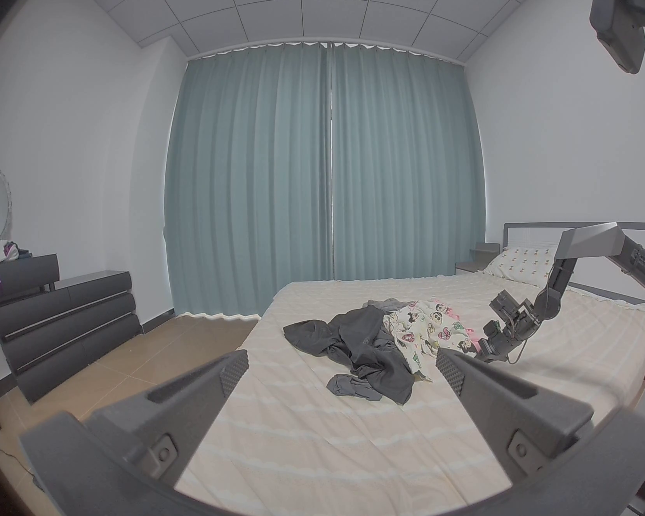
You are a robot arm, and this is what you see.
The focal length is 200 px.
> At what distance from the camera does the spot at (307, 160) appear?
166 centimeters.
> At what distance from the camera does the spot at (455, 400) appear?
32 centimeters.
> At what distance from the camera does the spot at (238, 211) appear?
173 centimeters.
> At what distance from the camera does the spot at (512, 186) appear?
129 centimeters.
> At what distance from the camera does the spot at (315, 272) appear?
177 centimeters.
